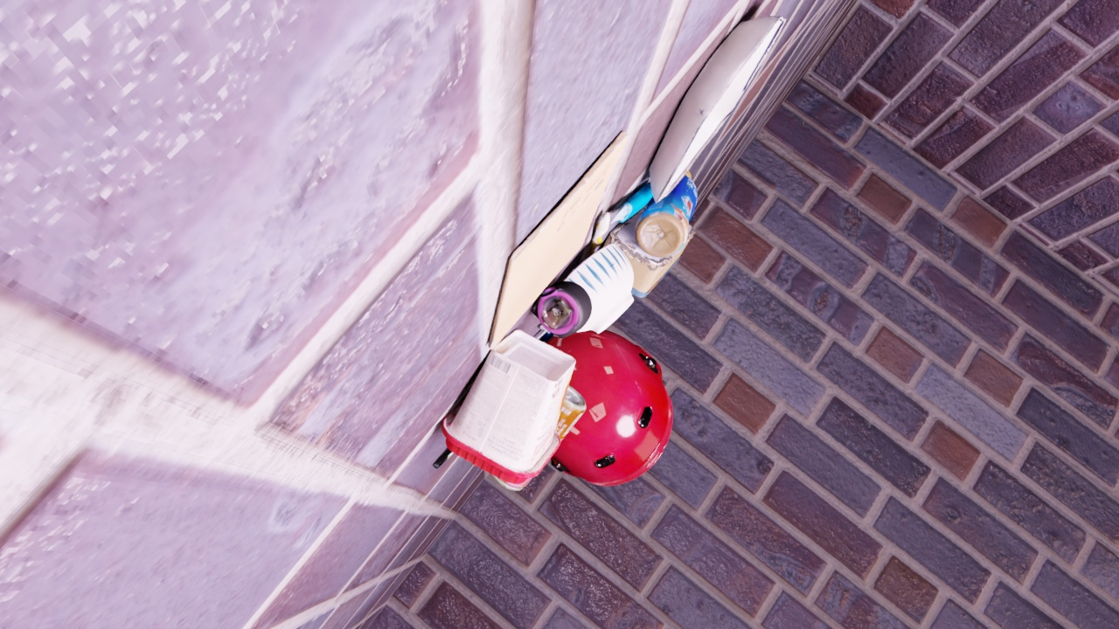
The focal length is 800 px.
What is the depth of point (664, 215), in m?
1.044
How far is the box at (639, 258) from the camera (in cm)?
109.9
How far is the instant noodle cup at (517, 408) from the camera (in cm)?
85.1
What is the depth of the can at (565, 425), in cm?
103.0
